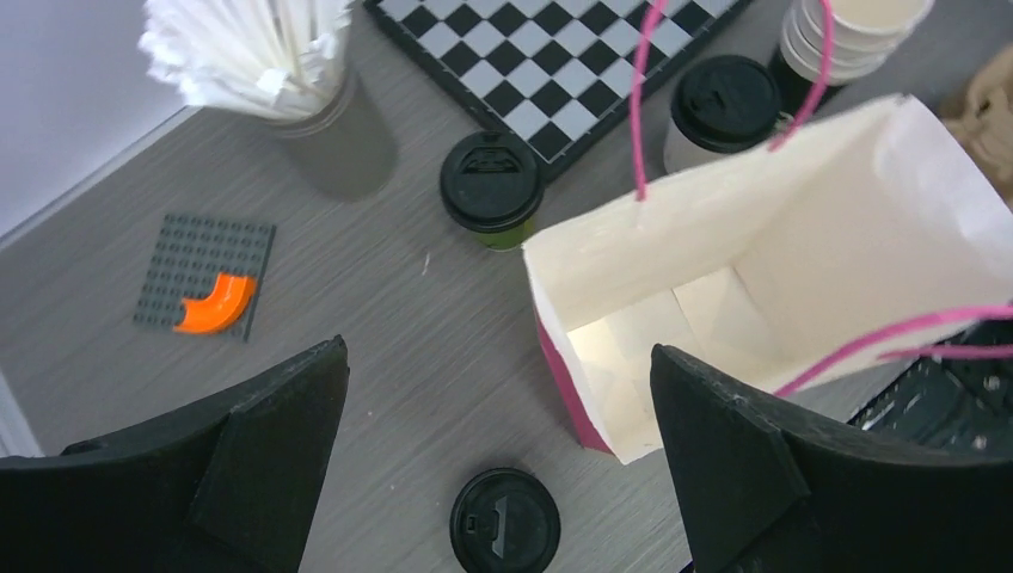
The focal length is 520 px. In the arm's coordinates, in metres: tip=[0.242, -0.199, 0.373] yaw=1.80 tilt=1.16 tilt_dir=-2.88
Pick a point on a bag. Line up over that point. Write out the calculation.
Bag: at (790, 247)
Where the gripper would land: (533, 413)
Gap right in the image ≈ 0.201 m
Gap up in the image ≈ 0.114 m
Image right, in the arm's axes = (cos(yaw), sin(yaw)) = (cos(1.80), sin(1.80)) = (-0.227, 0.974)
Image up, in the arm's axes = (-sin(yaw), cos(yaw)) = (-0.974, -0.227)
Move = gap right * image right + gap up * image up = 0.201 * (-0.227, 0.974) + 0.114 * (-0.974, -0.227) = (-0.157, 0.170) m
Goal = tip + move = (0.242, -0.199) + (-0.157, 0.170) = (0.085, -0.029) m
Distance to move = sqrt((-0.157)^2 + 0.170^2) = 0.231 m
Lined up before moving (within 0.02 m)? 0.231 >= 0.02, so no
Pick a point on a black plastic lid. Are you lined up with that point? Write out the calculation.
Black plastic lid: at (726, 100)
Where the gripper would land: (533, 413)
Gap right in the image ≈ 0.169 m
Gap up in the image ≈ 0.245 m
Image right, in the arm's axes = (cos(yaw), sin(yaw)) = (cos(1.80), sin(1.80)) = (-0.227, 0.974)
Image up, in the arm's axes = (-sin(yaw), cos(yaw)) = (-0.974, -0.227)
Move = gap right * image right + gap up * image up = 0.169 * (-0.227, 0.974) + 0.245 * (-0.974, -0.227) = (-0.277, 0.109) m
Goal = tip + move = (0.242, -0.199) + (-0.277, 0.109) = (-0.035, -0.090) m
Distance to move = sqrt((-0.277)^2 + 0.109^2) = 0.298 m
Lined up (within 0.02 m)? 0.298 >= 0.02, so no
